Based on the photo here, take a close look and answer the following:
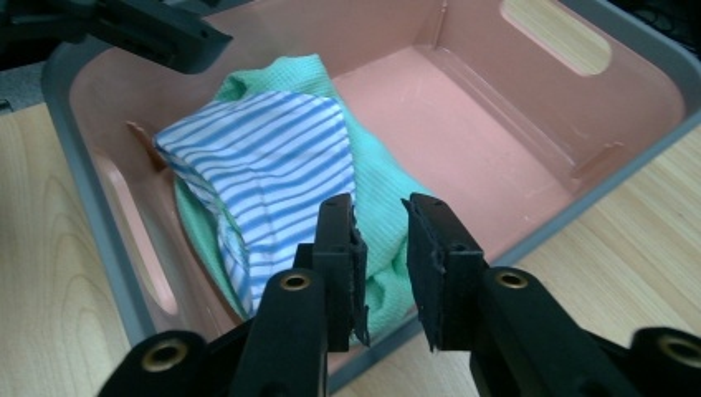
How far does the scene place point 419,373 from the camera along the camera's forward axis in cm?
18.3

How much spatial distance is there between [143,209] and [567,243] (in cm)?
24.4

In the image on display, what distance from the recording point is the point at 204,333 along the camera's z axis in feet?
0.584

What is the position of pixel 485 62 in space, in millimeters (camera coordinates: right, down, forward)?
(103, -103, 271)

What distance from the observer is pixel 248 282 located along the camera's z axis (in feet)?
0.575

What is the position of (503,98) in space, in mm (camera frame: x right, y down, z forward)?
(116, -75, 270)

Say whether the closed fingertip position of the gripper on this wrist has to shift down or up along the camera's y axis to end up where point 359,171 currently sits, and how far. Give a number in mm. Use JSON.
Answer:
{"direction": "up", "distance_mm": 22}

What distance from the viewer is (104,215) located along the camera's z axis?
0.403ft

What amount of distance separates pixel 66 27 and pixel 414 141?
0.640 ft

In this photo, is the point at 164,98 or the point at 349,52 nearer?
the point at 164,98

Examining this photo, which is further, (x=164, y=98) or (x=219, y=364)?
(x=164, y=98)

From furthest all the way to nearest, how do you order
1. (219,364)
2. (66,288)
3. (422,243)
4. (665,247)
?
(665,247), (66,288), (422,243), (219,364)

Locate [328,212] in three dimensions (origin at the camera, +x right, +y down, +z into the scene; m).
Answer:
(-0.005, 0.004, 0.091)

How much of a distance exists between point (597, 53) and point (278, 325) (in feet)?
1.202

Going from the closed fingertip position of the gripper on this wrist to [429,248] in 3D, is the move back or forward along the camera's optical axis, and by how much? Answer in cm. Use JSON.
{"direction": "back", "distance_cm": 3.1}

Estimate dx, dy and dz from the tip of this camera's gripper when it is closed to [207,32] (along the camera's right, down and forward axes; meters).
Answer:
(-0.061, -0.067, 0.019)

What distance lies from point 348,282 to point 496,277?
0.096ft

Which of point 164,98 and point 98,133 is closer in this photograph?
point 98,133

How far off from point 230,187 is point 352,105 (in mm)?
121

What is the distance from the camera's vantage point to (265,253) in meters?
0.179

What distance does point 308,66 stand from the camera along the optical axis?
0.735ft

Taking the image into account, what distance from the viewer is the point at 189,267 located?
0.663ft

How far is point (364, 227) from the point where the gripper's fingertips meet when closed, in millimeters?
77

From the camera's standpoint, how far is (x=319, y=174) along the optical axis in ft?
0.674

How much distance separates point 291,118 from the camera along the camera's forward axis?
0.210 m

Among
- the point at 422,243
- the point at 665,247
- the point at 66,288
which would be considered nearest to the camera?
the point at 422,243

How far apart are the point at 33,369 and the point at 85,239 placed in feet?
0.229
